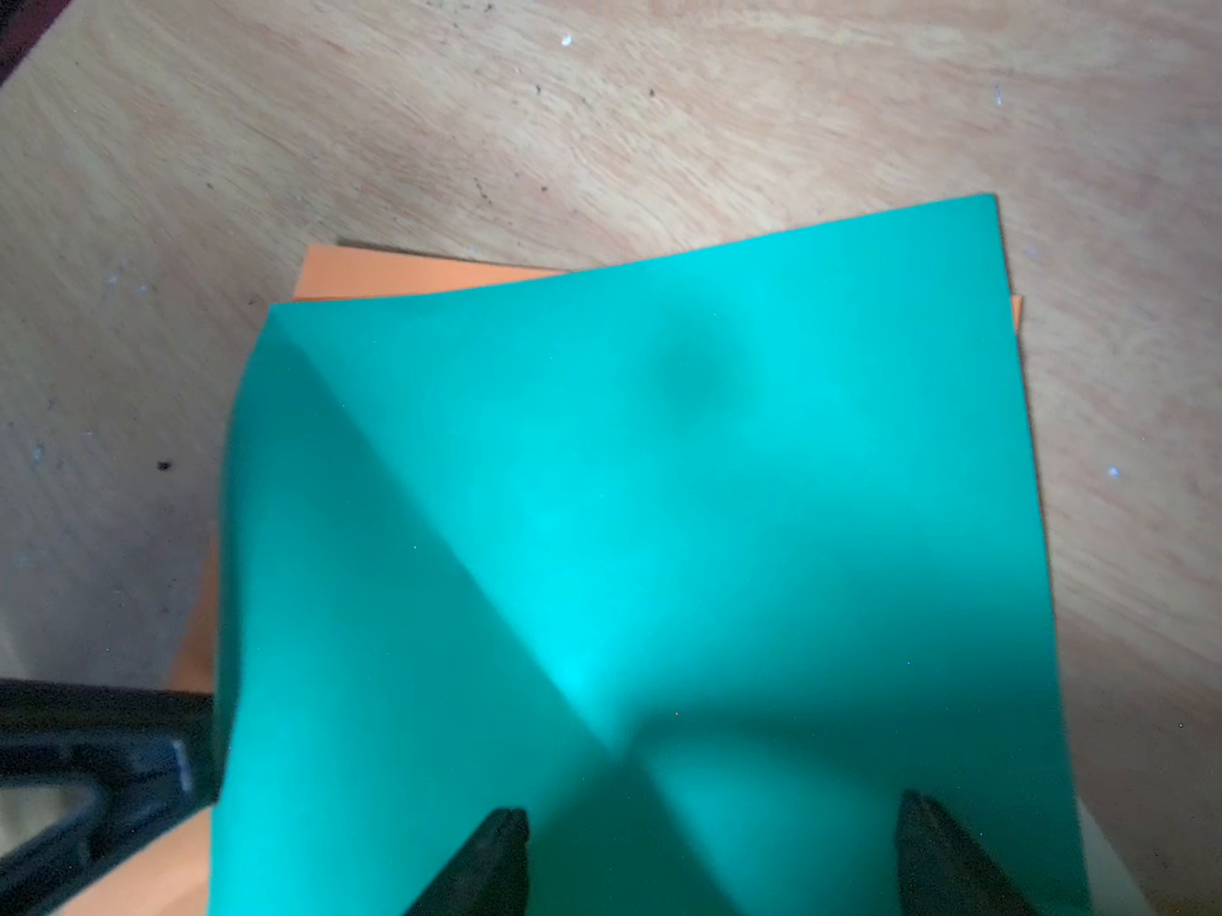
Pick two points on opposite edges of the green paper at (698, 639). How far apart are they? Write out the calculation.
Actual size ≈ 17.3 cm
Edges: (223, 697), (1049, 597)
Size in pixels = √((1049 - 223)² + (697 - 597)²) = 832 px
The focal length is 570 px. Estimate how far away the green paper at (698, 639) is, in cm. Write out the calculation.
Distance from the camera = focal length · actual size / size in pixels = 570 · 17.3 / 832 = 11.9 cm
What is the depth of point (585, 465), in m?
0.126
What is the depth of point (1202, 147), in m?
0.115
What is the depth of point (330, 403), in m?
0.147
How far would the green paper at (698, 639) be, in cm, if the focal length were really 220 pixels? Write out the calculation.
Distance from the camera = focal length · actual size / size in pixels = 220 · 17.3 / 832 = 4.6 cm
